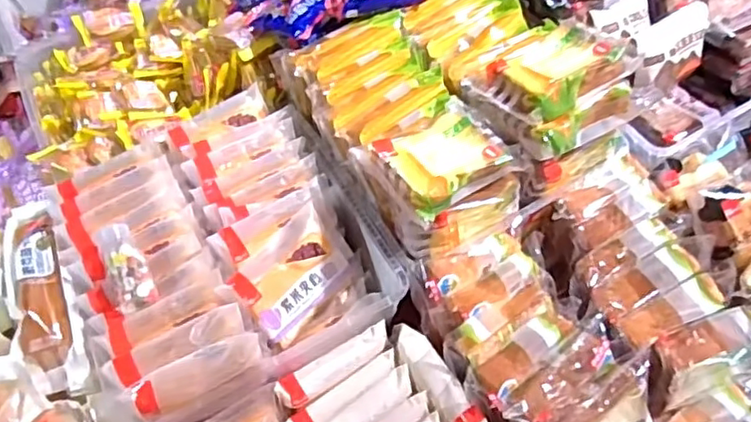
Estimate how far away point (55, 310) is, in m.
0.643
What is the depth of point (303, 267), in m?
0.645
